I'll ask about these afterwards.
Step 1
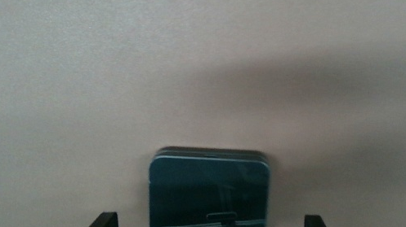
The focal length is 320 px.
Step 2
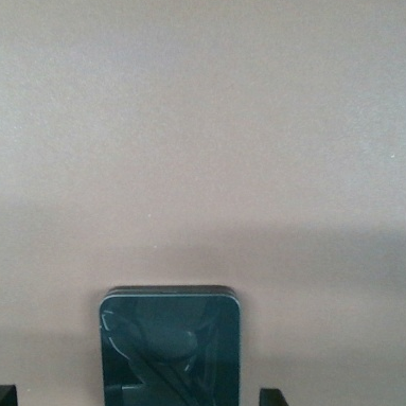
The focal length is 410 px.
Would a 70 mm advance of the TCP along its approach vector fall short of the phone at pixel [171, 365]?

No.

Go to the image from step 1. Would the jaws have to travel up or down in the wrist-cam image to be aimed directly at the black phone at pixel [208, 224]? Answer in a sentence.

To point right at the black phone at pixel [208, 224], the image-frame shift for the gripper is down.

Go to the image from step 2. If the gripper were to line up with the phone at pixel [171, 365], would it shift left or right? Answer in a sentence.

The side of the gripper that the phone at pixel [171, 365] is on is the right.

